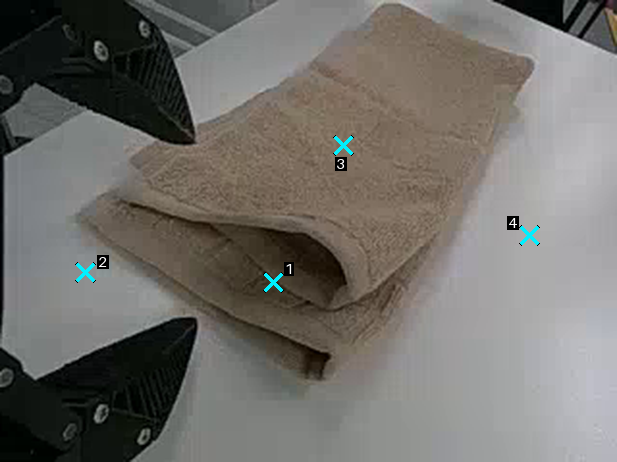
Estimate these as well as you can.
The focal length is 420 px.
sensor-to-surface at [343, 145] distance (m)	0.307
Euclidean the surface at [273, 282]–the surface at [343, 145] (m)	0.130
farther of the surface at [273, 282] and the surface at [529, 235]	surface at [529, 235]
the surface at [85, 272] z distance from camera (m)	0.215
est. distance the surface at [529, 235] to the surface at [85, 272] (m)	0.286
